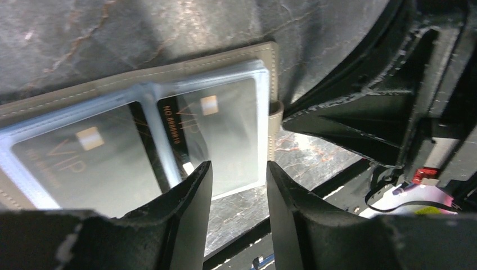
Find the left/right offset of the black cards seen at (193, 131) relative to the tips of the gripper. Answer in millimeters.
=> Left by 26 millimeters
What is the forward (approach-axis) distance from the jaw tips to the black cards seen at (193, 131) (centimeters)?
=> 1.1 centimeters
